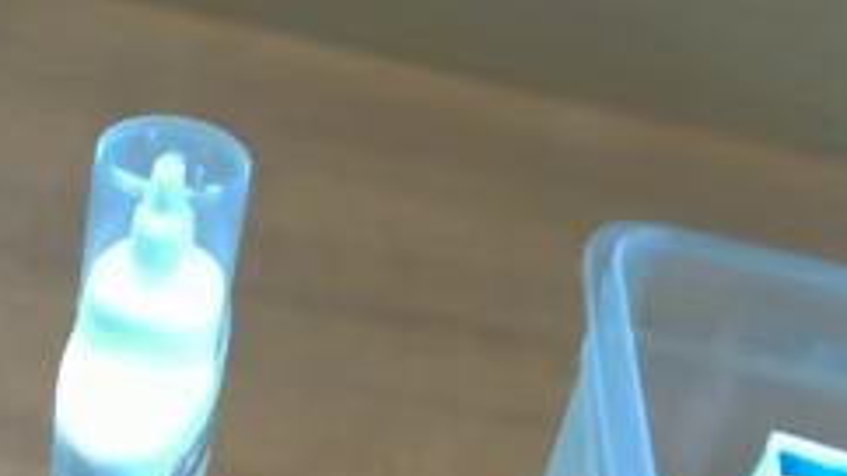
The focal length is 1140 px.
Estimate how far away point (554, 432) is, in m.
0.379
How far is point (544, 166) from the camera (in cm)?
54.5
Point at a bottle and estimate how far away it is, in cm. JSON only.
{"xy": [145, 355], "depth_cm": 21.2}
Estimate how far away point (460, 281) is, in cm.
44.6
